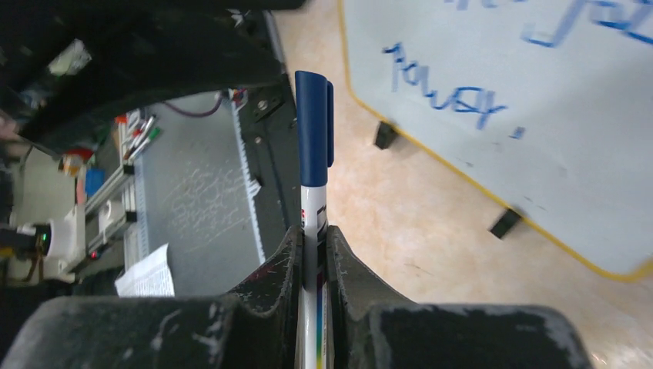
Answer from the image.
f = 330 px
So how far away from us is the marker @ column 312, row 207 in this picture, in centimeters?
About 12.8 centimeters.
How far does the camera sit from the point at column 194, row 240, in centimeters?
About 59.8 centimeters.
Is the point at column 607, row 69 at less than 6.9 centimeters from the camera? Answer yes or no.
No.
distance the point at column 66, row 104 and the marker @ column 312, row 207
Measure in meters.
About 0.122 meters.
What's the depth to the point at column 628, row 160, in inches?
About 6.8 inches.
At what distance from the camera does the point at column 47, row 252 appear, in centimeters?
About 88.5 centimeters.
